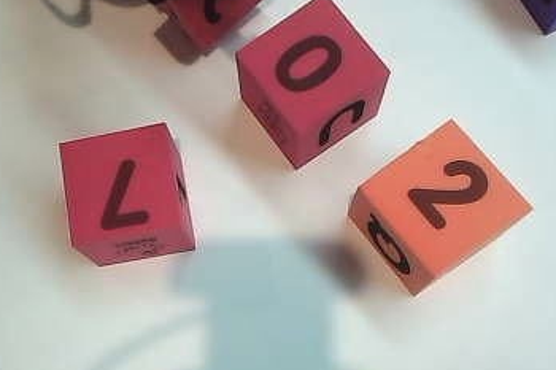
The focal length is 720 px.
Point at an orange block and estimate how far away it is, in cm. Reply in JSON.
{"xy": [439, 200], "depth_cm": 30.4}
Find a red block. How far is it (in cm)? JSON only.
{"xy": [312, 77], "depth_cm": 32.4}
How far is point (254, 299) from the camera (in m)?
0.354
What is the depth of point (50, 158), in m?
0.386
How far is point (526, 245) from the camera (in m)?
0.344
